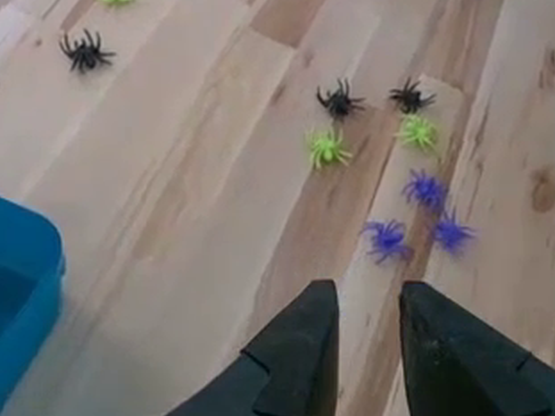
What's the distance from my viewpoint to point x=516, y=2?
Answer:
47.8cm from the camera.
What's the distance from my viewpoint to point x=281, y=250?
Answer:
33.7cm from the camera.
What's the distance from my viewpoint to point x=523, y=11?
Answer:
47.5cm from the camera.
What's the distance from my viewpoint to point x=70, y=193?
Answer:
33.3cm from the camera.
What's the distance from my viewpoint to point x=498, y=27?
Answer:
46.0cm from the camera.
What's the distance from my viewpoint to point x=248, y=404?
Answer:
6.2cm from the camera.
